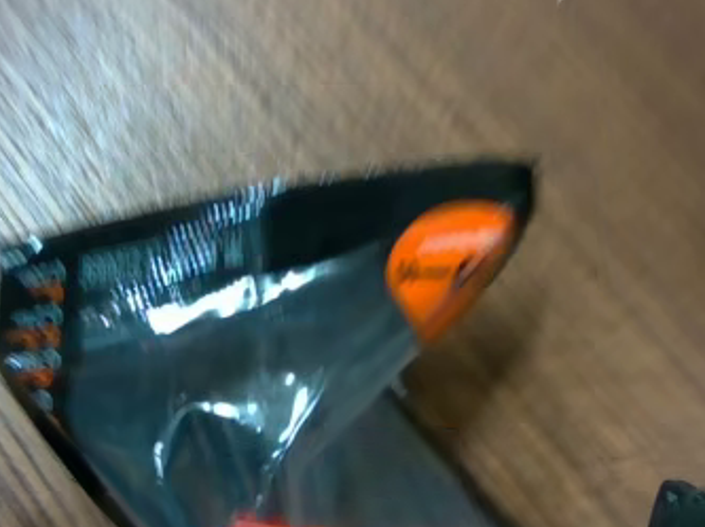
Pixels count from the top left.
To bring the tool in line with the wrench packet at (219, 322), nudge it left.
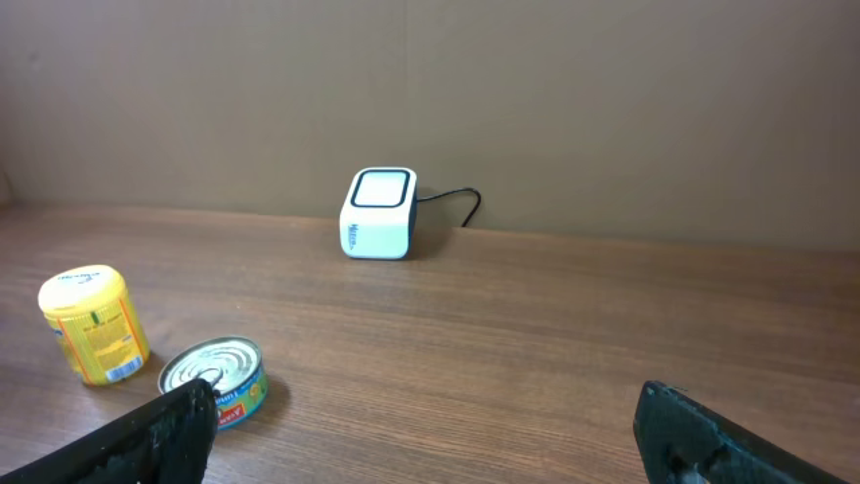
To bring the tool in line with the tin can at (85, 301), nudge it left.
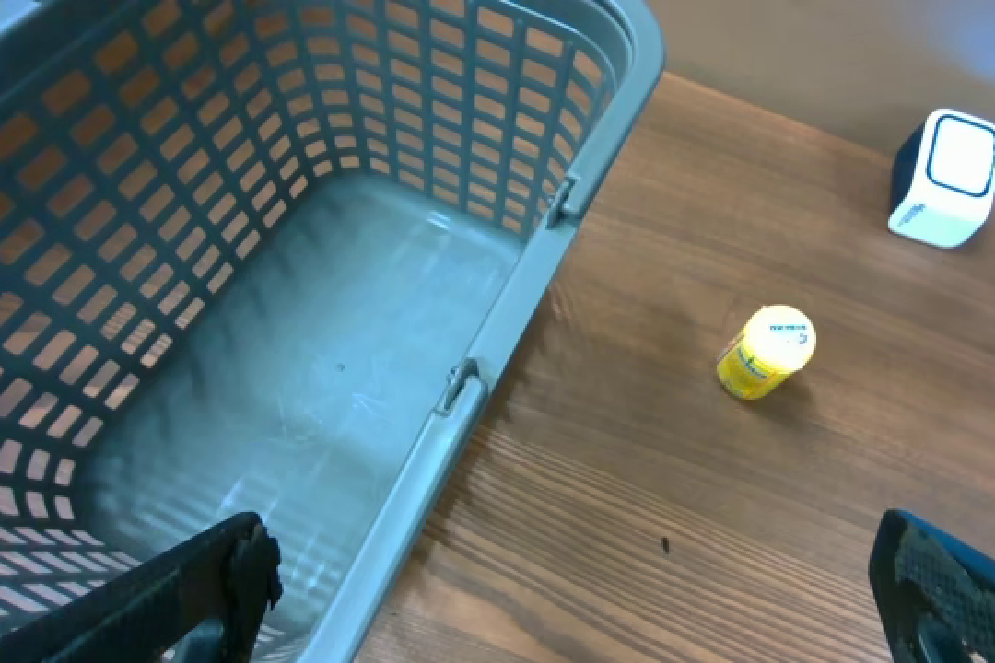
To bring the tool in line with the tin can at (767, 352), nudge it right.
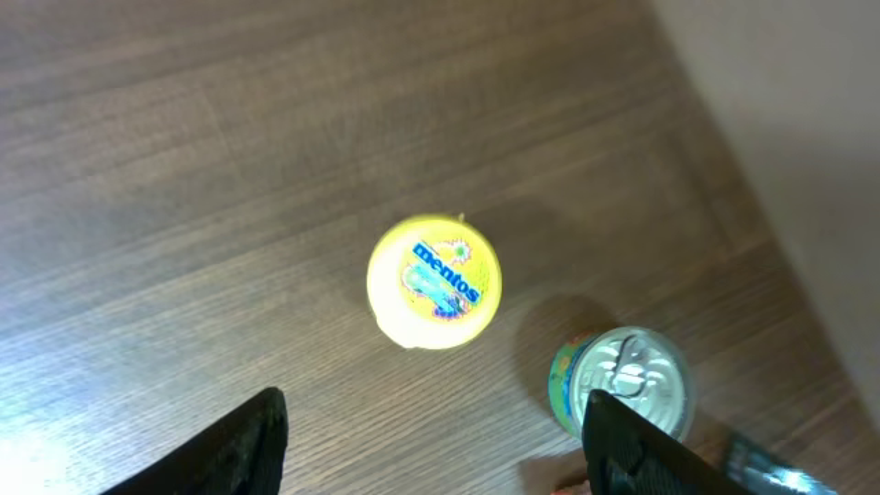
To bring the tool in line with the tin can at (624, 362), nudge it right.
